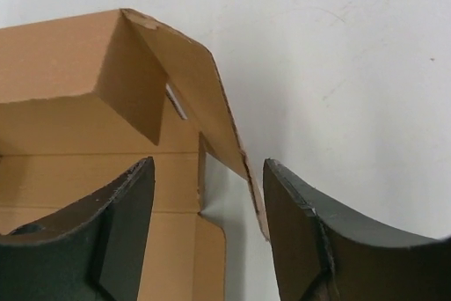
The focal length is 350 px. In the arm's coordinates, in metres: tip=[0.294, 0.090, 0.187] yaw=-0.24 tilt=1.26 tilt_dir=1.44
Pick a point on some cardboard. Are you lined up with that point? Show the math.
Cardboard: pixel (33, 156)
Spot straight below the gripper: (274, 210)
Offset right in the image ≈ -0.254 m
Offset up in the image ≈ 0.067 m
Image right, in the arm's axes = (cos(yaw), sin(yaw)) = (cos(-0.24), sin(-0.24)) = (0.971, -0.238)
Image up, in the arm's axes = (-sin(yaw), cos(yaw)) = (0.238, 0.971)
Move = offset right · image right + offset up · image up = -0.254 · (0.971, -0.238) + 0.067 · (0.238, 0.971) = (-0.231, 0.126) m
Goal = tip + move = (0.294, 0.090) + (-0.231, 0.126) = (0.063, 0.216) m
Length of the move = √((-0.231)² + 0.126²) = 0.263 m
Lined up (within 0.02 m)? 0.263 ≥ 0.02, so no
